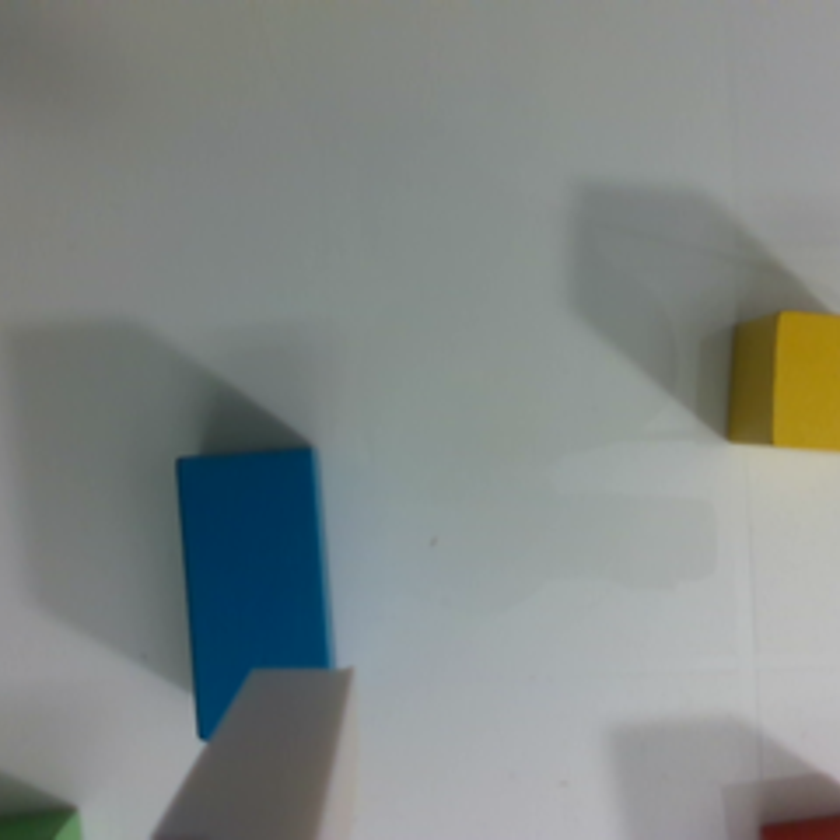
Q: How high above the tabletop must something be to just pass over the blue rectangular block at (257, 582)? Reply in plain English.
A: It reaches 2.7 centimetres.
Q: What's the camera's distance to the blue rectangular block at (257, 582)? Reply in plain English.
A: It's 22.5 centimetres away.
